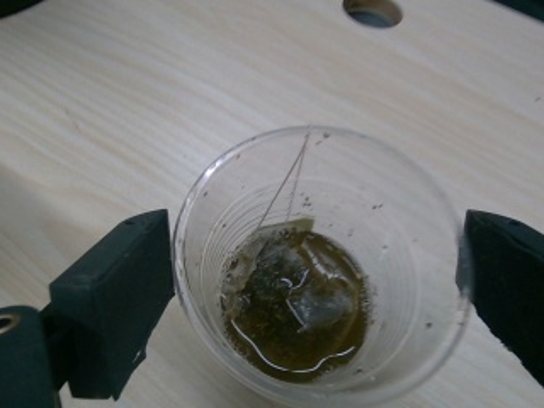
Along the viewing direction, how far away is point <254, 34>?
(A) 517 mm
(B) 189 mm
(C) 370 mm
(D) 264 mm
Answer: D
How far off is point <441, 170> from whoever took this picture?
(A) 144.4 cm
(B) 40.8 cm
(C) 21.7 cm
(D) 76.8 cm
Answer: C
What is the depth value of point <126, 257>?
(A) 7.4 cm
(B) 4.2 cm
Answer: A
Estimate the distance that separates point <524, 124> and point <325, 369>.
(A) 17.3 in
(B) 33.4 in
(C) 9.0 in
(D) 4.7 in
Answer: C
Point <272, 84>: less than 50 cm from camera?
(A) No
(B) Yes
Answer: B
